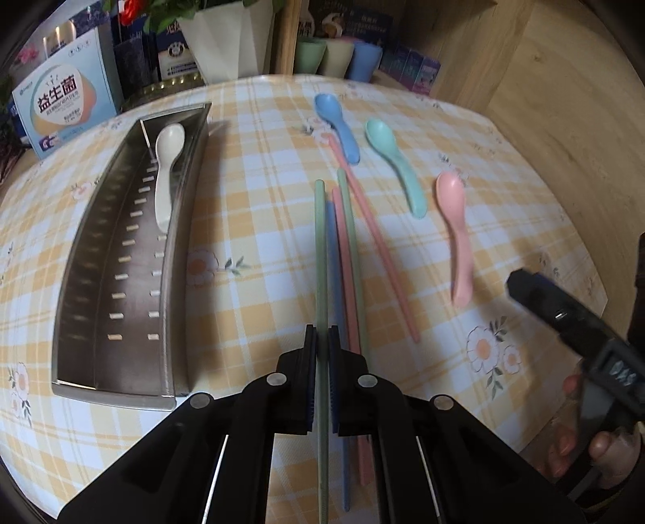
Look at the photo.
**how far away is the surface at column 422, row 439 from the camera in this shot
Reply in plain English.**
The surface at column 422, row 439 lies at roughly 6.0 cm from the camera.

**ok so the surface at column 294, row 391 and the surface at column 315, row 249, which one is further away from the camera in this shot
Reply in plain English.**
Of the surface at column 294, row 391 and the surface at column 315, row 249, the more distant from the viewpoint is the surface at column 315, row 249.

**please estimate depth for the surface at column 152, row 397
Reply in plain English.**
The picture puts the surface at column 152, row 397 at a depth of 8.4 cm.

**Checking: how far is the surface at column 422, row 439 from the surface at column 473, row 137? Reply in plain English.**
The Euclidean distance from the surface at column 422, row 439 to the surface at column 473, row 137 measures 51.3 cm.

